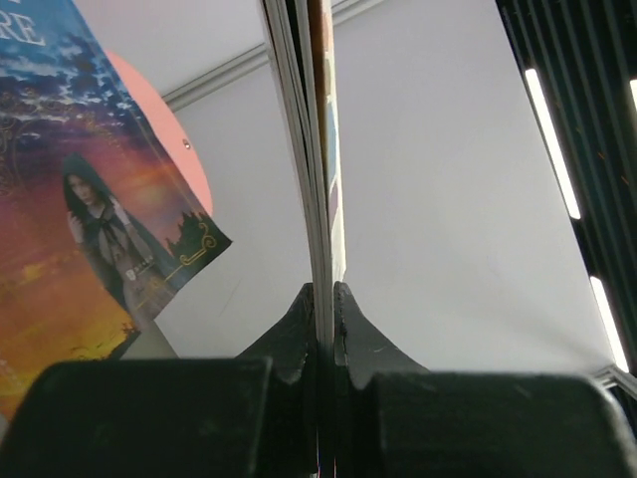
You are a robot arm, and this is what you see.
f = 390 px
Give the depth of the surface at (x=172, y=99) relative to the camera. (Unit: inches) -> 29.7 inches.
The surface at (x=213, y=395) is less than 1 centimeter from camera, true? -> Nope.
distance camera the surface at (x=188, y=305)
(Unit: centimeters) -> 89.0 centimeters.
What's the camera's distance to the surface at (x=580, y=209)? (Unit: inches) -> 81.2 inches.
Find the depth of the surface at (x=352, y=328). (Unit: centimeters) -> 9.7 centimeters.
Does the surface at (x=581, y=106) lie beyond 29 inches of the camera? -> Yep.
